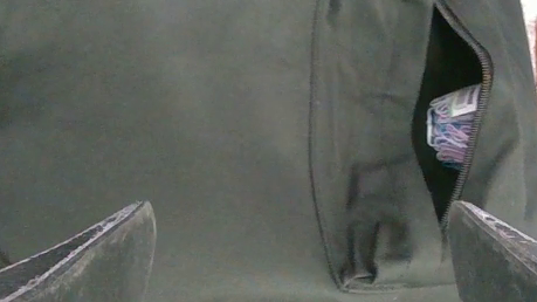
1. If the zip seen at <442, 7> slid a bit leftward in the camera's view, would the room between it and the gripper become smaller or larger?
Smaller
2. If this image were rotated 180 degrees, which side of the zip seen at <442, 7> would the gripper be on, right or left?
Right
